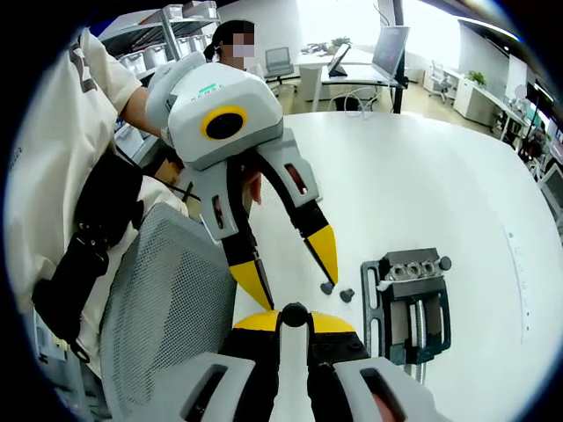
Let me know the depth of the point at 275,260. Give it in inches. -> The point at 275,260 sits about 11.1 in away.
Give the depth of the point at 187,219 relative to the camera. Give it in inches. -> The point at 187,219 sits about 9.3 in away.
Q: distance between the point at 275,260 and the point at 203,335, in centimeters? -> About 17.7 cm.
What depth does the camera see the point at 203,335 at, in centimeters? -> 23.9 cm, roughly.
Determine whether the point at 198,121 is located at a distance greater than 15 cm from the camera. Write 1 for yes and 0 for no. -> 0
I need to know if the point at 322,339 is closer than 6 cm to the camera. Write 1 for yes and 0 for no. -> 0
